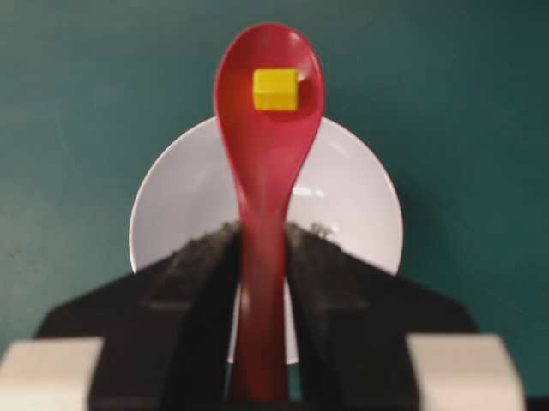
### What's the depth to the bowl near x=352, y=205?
34.4 cm

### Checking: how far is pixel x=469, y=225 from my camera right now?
37.1 cm

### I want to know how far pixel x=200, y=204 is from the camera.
35.2 cm

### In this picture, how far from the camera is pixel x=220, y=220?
35.9 cm

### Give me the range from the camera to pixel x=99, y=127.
40.7 cm

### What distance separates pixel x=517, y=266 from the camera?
36.1 cm

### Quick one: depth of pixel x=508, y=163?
38.6 cm

